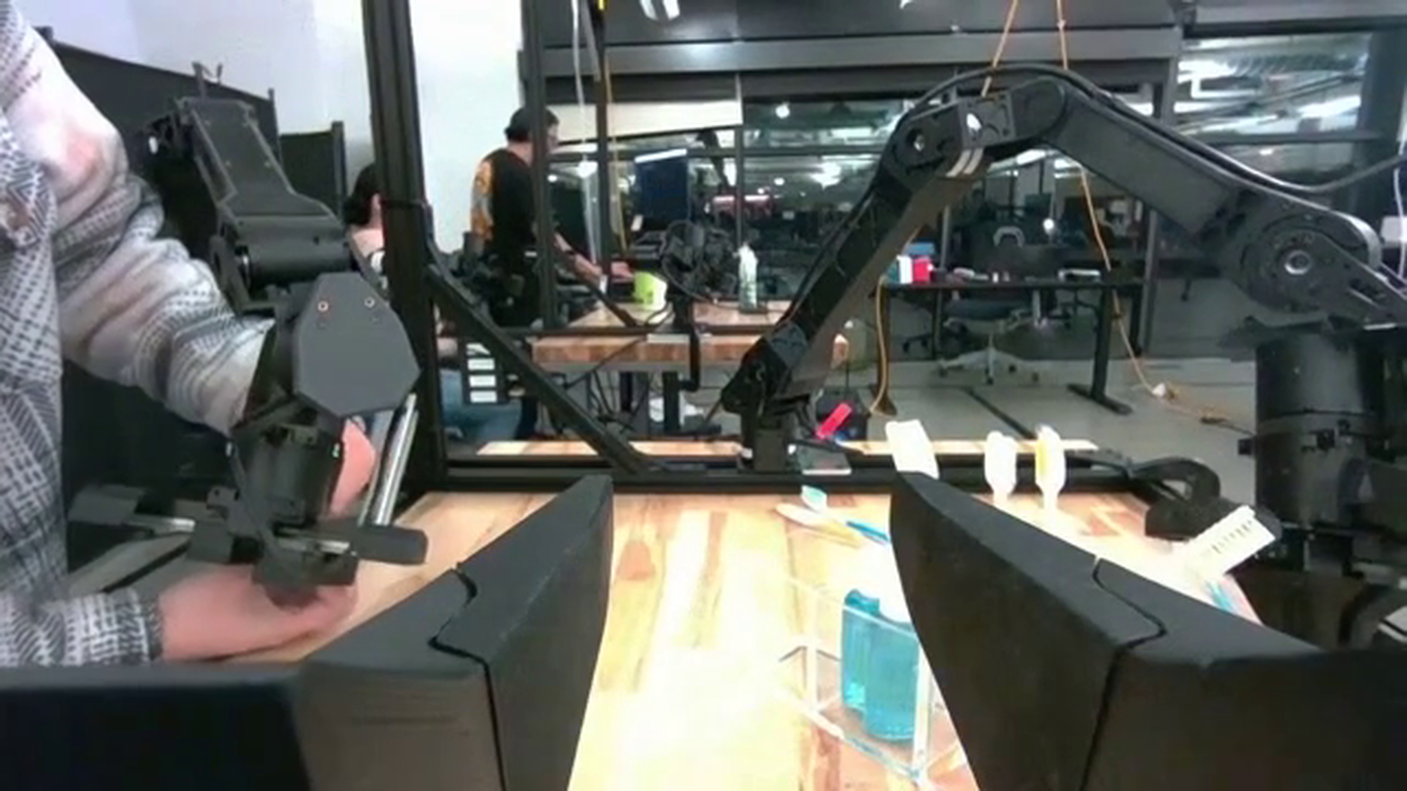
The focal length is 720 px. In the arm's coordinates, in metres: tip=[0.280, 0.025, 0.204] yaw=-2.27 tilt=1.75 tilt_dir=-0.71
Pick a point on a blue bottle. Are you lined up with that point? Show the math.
Blue bottle: at (891, 662)
Where the gripper would land if it went straight down: below the image
Error right in the image ≈ 0.082 m
Error up in the image ≈ 0.236 m
Image right, in the arm's axes = (cos(yaw), sin(yaw)) = (cos(-2.27), sin(-2.27)) = (-0.644, -0.765)
Image up, in the arm's axes = (-sin(yaw), cos(yaw)) = (0.765, -0.644)
Move = error right × image right + error up × image up = 0.082 × (-0.644, -0.765) + 0.236 × (0.765, -0.644) = (0.128, -0.215) m
Goal = tip + move = (0.280, 0.025) + (0.128, -0.215) = (0.408, -0.190) m
Length of the move = √(0.128² + (-0.215)²) = 0.250 m
Lined up (within 0.02 m)? 0.250 ≥ 0.02, so no
